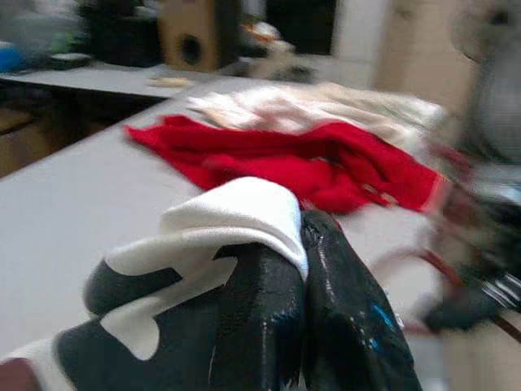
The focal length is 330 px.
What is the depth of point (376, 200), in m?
0.52
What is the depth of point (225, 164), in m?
0.50
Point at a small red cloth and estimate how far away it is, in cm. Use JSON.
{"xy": [339, 169], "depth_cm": 55.5}
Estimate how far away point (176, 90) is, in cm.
99.2
